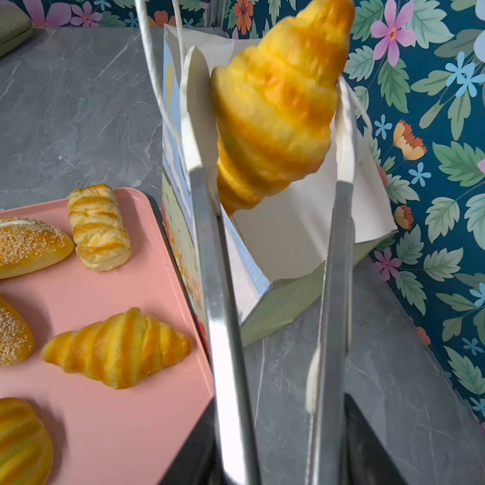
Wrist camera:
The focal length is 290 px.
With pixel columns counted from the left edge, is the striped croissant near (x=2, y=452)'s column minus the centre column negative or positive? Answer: negative
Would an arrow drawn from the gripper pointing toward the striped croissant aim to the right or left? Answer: left
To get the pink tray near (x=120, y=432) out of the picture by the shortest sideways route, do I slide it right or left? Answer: left
